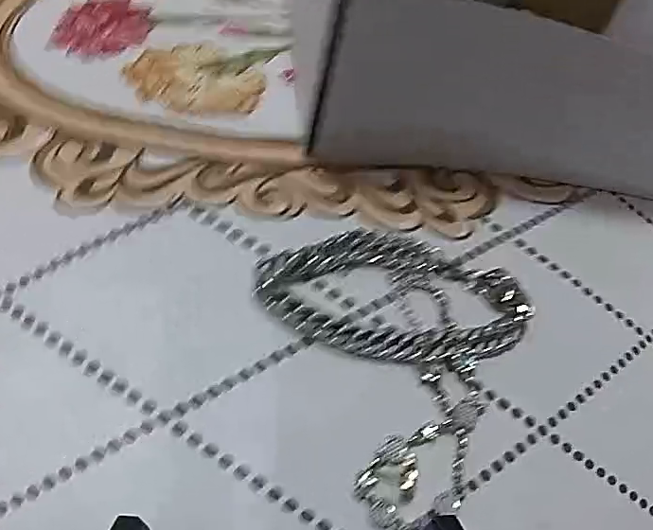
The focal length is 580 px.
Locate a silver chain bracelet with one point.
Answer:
[391,308]

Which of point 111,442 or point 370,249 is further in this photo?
point 370,249

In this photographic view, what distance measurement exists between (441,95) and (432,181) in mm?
36

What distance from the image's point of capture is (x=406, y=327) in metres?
0.167

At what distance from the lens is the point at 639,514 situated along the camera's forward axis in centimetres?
15.0

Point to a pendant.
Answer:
(397, 480)

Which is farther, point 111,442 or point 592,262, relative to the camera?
point 592,262

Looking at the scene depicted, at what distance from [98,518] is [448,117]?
0.156 meters

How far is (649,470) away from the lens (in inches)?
6.23

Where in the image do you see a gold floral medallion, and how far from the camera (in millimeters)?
(90, 42), 214 millimeters

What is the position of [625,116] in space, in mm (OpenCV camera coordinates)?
(105, -56, 182)

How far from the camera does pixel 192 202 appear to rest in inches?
6.98

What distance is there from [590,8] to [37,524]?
13.04 inches

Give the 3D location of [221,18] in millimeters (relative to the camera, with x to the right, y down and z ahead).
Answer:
(-42, -108, 233)

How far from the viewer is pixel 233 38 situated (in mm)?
226

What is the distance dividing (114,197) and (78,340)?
0.163ft

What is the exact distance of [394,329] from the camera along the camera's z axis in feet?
0.545

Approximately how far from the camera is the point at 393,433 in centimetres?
14.9

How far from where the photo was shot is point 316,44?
17.3 cm

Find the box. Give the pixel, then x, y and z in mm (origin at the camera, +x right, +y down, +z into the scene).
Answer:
[515, 120], at (63, -50, 185)

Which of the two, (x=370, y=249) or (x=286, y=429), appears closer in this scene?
(x=286, y=429)
